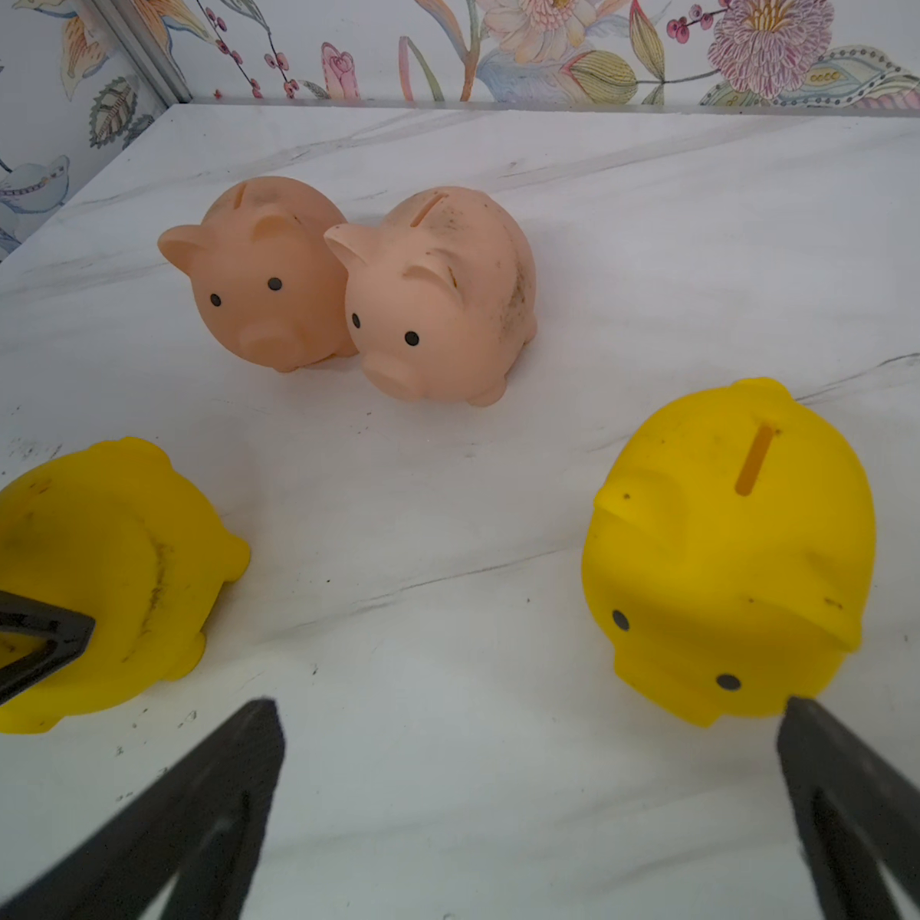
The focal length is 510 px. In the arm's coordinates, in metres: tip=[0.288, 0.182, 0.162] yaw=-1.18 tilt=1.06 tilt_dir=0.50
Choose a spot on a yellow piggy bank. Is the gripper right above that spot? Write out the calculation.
Yellow piggy bank: at (729, 547)
Where the gripper would land: (592, 779)
Gap right in the image ≈ 0.052 m
Gap up in the image ≈ 0.050 m
Image right, in the arm's axes = (cos(yaw), sin(yaw)) = (cos(-1.18), sin(-1.18)) = (0.381, -0.925)
Image up, in the arm's axes = (-sin(yaw), cos(yaw)) = (0.925, 0.381)
Move = gap right × image right + gap up × image up = 0.052 × (0.381, -0.925) + 0.050 × (0.925, 0.381) = (0.066, -0.029) m
Goal = tip + move = (0.288, 0.182) + (0.066, -0.029) = (0.354, 0.153) m
Length of the move = √(0.066² + (-0.029)²) = 0.072 m
Lined up (within 0.02 m)? 0.072 ≥ 0.02, so no
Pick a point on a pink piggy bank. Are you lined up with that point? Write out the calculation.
Pink piggy bank: at (443, 276)
Where the gripper would land: (592, 779)
Gap right in the image ≈ -0.048 m
Gap up in the image ≈ 0.177 m
Image right, in the arm's axes = (cos(yaw), sin(yaw)) = (cos(-1.18), sin(-1.18)) = (0.381, -0.925)
Image up, in the arm's axes = (-sin(yaw), cos(yaw)) = (0.925, 0.381)
Move = gap right × image right + gap up × image up = -0.048 × (0.381, -0.925) + 0.177 × (0.925, 0.381) = (0.145, 0.112) m
Goal = tip + move = (0.288, 0.182) + (0.145, 0.112) = (0.433, 0.294) m
Length of the move = √(0.145² + 0.112²) = 0.183 m
Lined up (within 0.02 m)? 0.183 ≥ 0.02, so no
